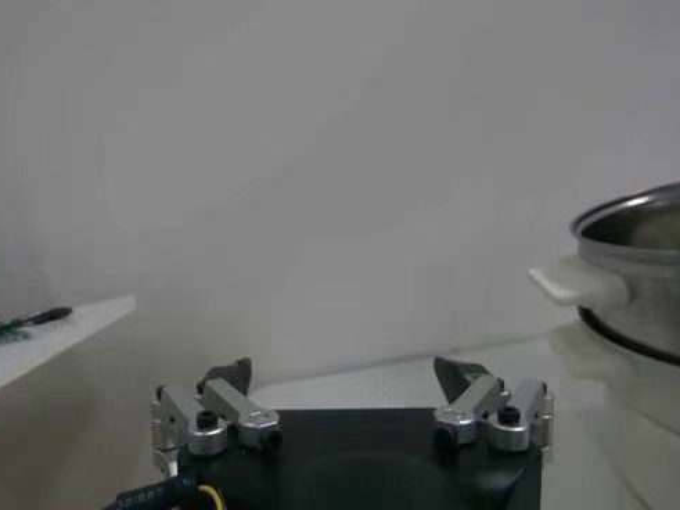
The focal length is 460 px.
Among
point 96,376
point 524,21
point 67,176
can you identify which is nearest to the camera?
point 524,21

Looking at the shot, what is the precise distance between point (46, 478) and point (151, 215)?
22.83 inches

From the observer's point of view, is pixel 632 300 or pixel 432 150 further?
pixel 432 150

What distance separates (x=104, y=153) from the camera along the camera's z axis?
0.70 meters

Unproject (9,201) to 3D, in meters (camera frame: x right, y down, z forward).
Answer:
(-0.560, -0.090, 0.739)

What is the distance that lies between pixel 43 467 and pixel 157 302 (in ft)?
1.42

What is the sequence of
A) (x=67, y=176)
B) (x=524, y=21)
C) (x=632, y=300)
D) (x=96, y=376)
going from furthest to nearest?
(x=96, y=376) → (x=67, y=176) → (x=524, y=21) → (x=632, y=300)

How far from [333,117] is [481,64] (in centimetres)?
21.3

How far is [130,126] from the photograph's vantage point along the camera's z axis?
69.3 centimetres

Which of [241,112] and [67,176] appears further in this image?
[67,176]

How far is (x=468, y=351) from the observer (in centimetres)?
70.6

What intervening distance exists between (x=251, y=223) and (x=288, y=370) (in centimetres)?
25.1

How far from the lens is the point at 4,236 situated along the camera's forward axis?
2.470 ft

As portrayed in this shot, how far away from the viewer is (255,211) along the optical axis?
702mm

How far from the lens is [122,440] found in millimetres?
814

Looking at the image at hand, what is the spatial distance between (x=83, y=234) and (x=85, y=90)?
229mm

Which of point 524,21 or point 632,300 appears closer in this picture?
point 632,300

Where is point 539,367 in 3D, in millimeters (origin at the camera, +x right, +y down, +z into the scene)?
(266, 151, 616)

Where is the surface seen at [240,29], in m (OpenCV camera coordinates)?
(-0.144, -0.323, 0.647)

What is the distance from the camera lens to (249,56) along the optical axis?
25.72 inches

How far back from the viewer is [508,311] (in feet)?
2.29

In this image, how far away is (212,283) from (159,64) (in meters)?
0.34

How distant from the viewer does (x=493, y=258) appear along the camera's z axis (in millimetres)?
683
